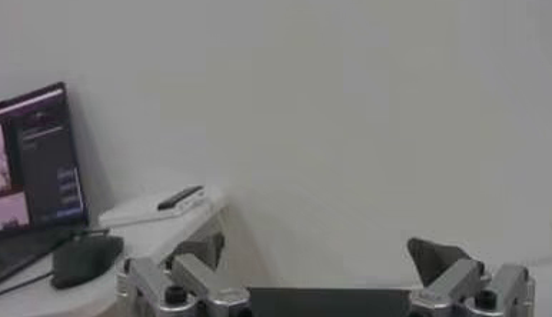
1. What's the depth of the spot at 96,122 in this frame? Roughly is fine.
84 cm.
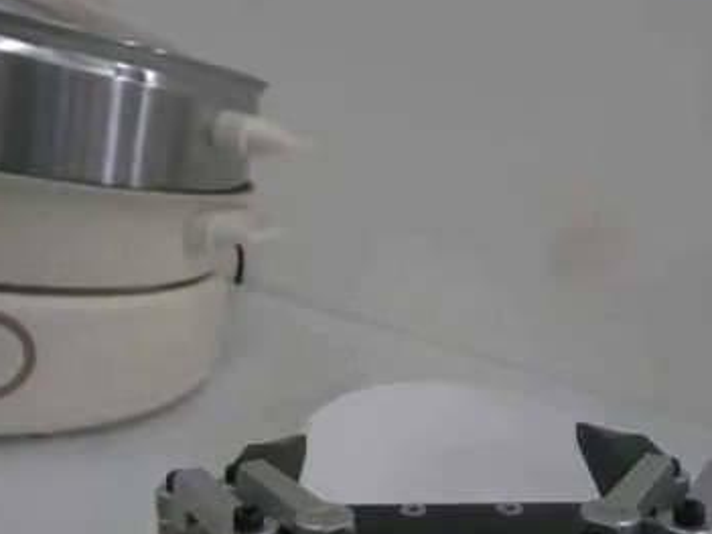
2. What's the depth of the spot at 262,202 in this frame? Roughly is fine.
77 cm.
